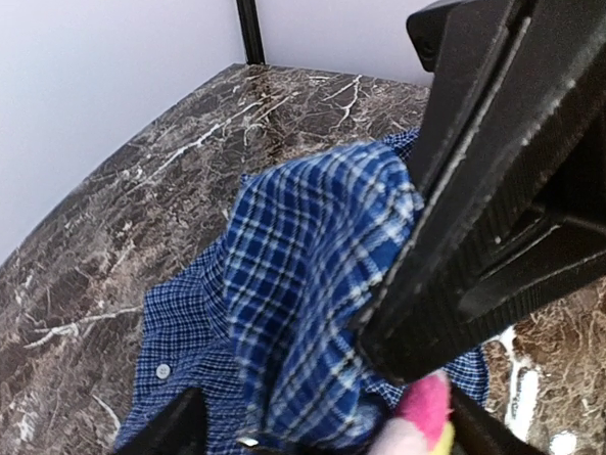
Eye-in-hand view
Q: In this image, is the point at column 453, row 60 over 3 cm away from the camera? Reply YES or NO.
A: YES
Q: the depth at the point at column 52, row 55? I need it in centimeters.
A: 36.8 cm
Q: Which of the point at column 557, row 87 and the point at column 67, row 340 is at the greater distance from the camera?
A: The point at column 67, row 340
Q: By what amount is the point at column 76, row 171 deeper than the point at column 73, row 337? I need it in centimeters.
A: 17.1 cm
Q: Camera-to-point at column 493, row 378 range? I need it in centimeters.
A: 23.1 cm
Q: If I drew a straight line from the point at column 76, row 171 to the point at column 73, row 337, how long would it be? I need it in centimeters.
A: 28.8 cm
